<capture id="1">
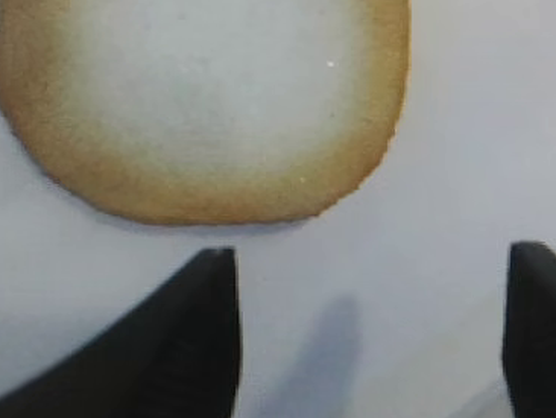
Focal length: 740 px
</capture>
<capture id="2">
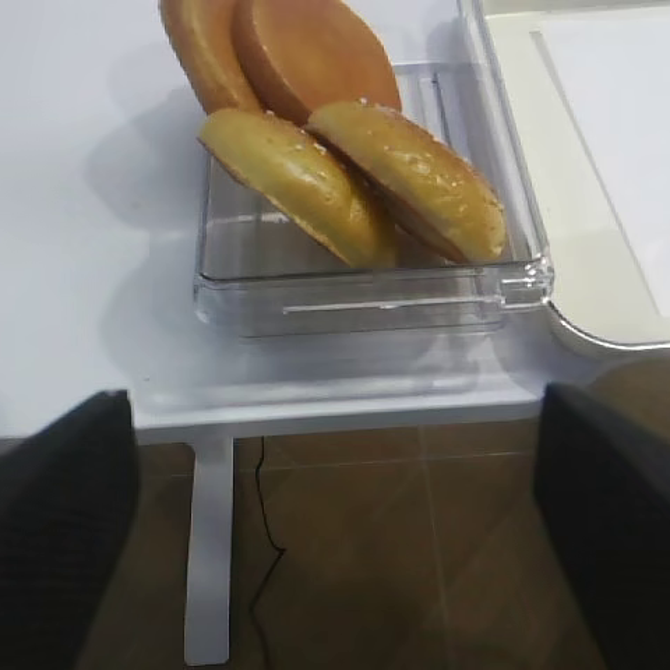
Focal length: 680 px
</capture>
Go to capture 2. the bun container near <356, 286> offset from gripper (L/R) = 1.0 centimetres right.
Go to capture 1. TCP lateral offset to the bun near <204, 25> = 3.7 centimetres left.
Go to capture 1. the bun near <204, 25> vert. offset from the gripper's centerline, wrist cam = 3.5 centimetres up.
